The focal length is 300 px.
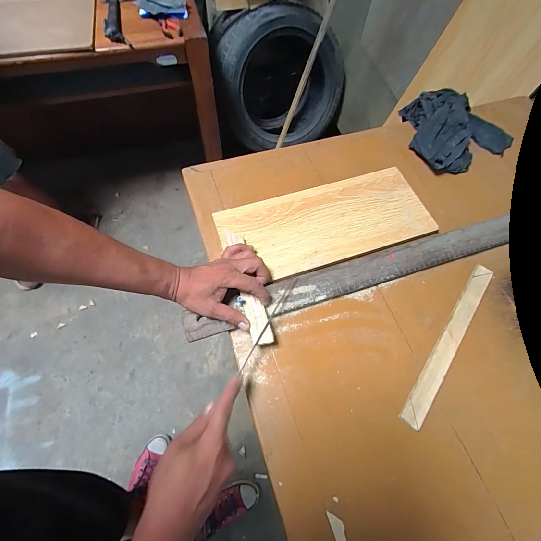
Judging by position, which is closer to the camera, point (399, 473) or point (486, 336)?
point (399, 473)

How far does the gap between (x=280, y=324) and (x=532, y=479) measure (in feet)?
1.208

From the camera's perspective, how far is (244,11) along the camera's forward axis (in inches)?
48.28

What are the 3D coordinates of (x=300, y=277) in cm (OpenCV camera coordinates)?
(4.7, 1.2, 47.5)

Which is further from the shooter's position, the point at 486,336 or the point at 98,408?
the point at 98,408

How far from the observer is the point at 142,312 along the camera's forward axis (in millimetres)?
1277

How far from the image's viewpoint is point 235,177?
0.583 m

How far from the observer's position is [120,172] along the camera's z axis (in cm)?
166.1

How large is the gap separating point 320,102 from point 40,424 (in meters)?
1.820

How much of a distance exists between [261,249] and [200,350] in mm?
850

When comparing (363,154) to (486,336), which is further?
(363,154)

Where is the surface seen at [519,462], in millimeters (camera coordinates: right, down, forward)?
(315, 243, 377)

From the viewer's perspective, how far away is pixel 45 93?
38.33 inches

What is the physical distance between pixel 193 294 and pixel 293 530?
309 mm

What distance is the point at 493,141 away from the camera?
643 millimetres

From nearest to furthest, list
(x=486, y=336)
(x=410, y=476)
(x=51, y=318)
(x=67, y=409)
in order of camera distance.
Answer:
1. (x=410, y=476)
2. (x=486, y=336)
3. (x=67, y=409)
4. (x=51, y=318)

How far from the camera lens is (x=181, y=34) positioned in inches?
36.00

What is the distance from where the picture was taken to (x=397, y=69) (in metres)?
1.224

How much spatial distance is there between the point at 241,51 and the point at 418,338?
1.270 metres

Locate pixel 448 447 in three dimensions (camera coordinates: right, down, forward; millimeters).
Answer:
(231, 229, 386)

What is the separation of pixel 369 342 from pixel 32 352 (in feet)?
4.388

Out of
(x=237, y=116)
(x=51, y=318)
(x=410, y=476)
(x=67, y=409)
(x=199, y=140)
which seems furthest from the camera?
(x=199, y=140)

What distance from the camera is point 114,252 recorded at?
35.0 centimetres
